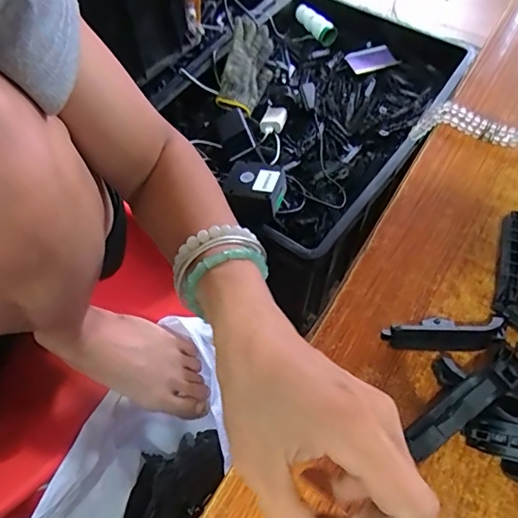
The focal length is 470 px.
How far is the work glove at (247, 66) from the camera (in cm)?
89.1
